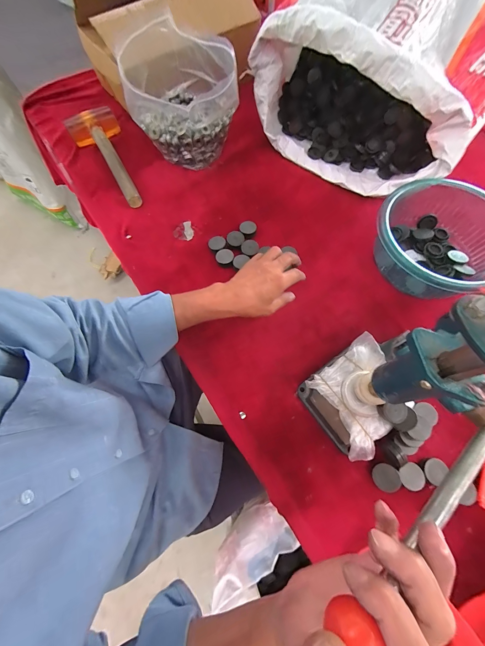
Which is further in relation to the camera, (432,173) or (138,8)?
(138,8)

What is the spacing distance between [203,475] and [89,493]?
9.02 inches

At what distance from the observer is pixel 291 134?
61.3 cm

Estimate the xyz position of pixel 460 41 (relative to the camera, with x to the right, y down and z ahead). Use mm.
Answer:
(427, -551, 501)

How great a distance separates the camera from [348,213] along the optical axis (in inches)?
20.52

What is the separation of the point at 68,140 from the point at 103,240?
3.529ft

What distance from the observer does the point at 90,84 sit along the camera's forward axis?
2.323ft

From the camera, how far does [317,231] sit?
0.504m

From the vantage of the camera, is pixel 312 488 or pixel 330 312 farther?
pixel 330 312

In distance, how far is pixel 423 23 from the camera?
0.462 m

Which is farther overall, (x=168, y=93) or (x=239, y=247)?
(x=168, y=93)

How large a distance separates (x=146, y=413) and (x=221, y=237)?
1.162 feet

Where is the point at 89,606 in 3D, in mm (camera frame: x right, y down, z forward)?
(-144, 268, 242)

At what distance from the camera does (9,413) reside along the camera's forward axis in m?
0.223

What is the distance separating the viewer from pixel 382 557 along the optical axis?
0.157 meters

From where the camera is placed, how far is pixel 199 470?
1.595 feet

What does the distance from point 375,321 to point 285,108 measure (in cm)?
57.8

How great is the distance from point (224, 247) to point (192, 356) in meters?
0.214

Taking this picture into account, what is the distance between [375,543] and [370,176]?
646mm

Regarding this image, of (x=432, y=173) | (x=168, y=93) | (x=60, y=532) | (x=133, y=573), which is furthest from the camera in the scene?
(x=168, y=93)

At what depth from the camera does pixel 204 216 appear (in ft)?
1.723

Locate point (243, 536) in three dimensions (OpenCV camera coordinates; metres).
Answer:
(0.003, 0.448, 0.537)

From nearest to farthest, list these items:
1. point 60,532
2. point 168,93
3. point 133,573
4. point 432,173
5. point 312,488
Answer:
point 60,532, point 312,488, point 133,573, point 432,173, point 168,93
